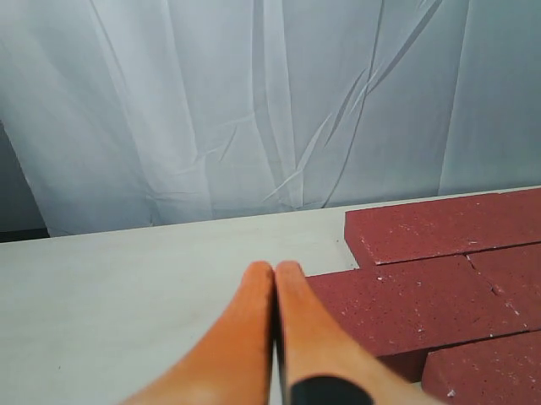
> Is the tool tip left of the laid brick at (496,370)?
Yep.
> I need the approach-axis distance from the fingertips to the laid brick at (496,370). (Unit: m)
Approximately 0.191 metres.
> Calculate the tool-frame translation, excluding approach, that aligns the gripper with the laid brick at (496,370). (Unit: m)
0.201 metres right and 0.216 metres down.
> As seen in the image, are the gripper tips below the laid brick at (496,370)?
Nope.
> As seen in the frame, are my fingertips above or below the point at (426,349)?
Above.
